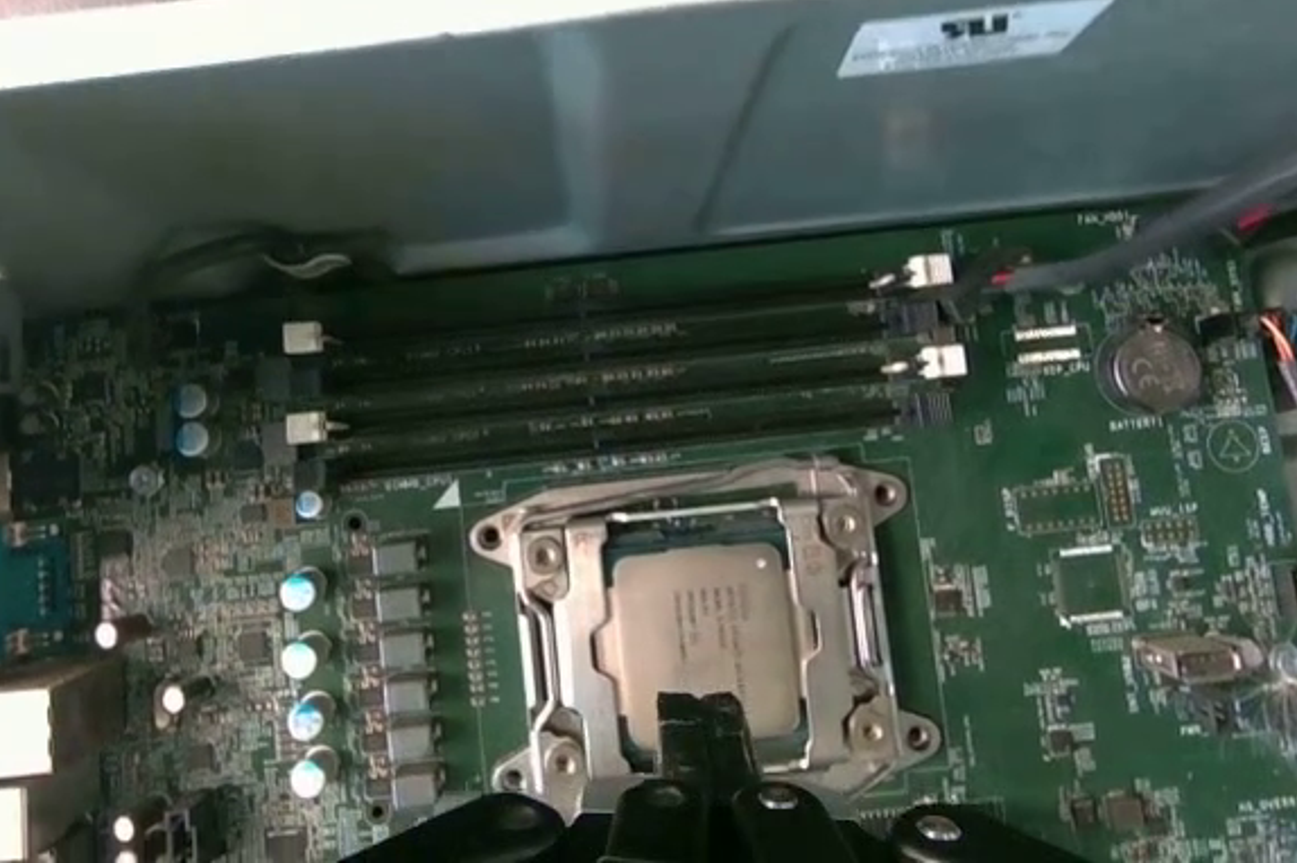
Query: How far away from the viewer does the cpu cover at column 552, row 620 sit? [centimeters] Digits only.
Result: 20.7
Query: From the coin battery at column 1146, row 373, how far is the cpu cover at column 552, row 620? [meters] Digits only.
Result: 0.150
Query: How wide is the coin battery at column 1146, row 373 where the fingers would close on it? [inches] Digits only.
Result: 0.9
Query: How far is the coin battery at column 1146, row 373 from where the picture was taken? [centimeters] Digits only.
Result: 20.9
